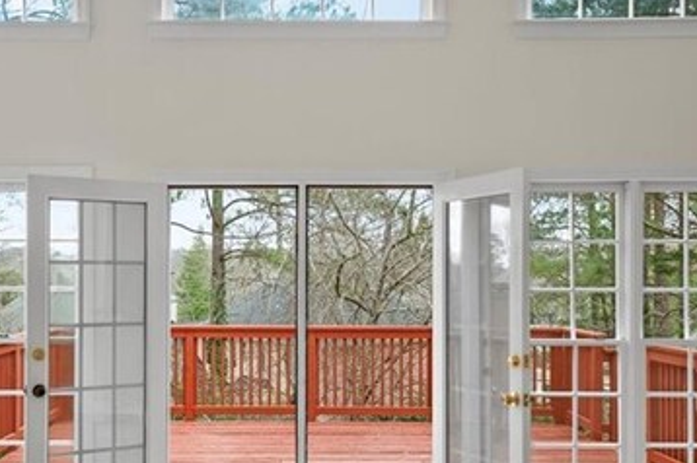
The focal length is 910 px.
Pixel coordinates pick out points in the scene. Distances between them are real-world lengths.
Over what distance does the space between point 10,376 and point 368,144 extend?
93.3 inches

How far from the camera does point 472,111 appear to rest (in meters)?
5.01

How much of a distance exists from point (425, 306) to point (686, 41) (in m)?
5.00

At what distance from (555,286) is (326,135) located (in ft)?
4.97

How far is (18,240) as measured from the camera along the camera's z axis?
491 cm

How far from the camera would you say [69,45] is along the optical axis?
4.90m

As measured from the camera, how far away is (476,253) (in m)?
4.76

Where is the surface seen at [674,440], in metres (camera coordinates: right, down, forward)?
(1.80, 1.16, 5.08)

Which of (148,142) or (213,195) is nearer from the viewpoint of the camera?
(148,142)

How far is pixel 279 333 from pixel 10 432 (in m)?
3.90

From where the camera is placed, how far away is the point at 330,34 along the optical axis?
16.3ft

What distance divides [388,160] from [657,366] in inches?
74.3

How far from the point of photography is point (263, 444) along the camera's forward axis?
7667mm

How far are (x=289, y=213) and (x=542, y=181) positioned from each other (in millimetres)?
4732

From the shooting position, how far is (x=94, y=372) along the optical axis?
473 centimetres

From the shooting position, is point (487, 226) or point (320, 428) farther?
point (320, 428)

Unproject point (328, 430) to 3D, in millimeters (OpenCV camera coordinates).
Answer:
(-186, 1800, 8119)

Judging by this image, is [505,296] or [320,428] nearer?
[505,296]

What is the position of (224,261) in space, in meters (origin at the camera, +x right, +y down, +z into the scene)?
(-1.28, 0.31, 9.32)

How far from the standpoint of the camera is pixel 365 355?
8.68 meters

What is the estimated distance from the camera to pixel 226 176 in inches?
193
